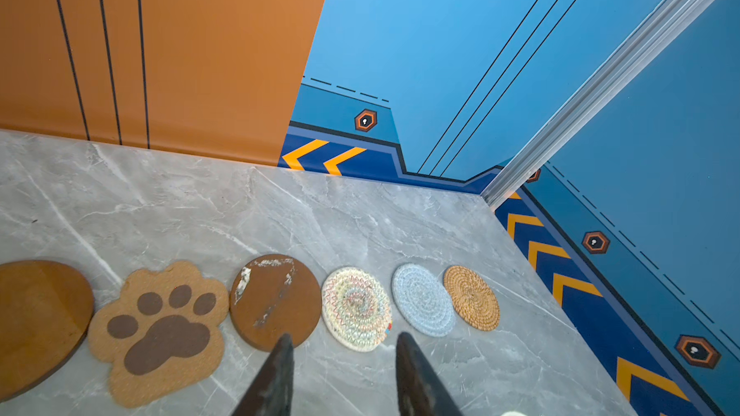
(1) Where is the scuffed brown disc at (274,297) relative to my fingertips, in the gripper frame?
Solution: left: 81 millimeters, down: 166 millimeters, forward: 181 millimeters
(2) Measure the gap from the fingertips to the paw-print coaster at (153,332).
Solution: 262 millimeters
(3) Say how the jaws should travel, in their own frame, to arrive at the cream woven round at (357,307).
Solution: right: 18 millimeters, down: 208 millimeters, forward: 204 millimeters
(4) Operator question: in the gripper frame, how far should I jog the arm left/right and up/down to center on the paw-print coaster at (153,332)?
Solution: left: 181 millimeters, down: 145 millimeters
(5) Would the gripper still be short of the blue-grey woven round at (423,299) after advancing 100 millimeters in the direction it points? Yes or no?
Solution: yes
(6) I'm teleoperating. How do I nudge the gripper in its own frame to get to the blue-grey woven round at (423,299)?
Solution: right: 121 millimeters, down: 240 millimeters, forward: 245 millimeters
